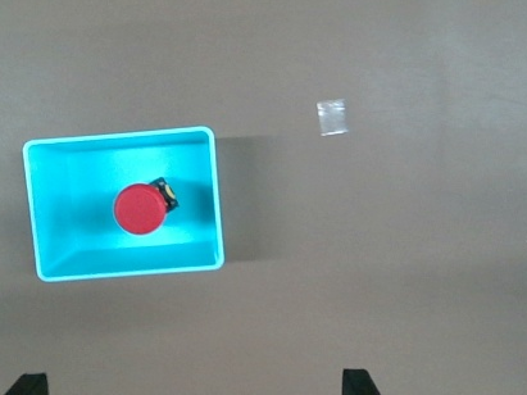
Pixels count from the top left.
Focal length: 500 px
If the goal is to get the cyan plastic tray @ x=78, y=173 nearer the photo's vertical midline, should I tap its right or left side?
left
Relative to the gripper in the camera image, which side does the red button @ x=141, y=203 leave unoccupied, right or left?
right
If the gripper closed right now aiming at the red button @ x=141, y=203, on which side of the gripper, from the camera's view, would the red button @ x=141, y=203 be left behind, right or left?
left
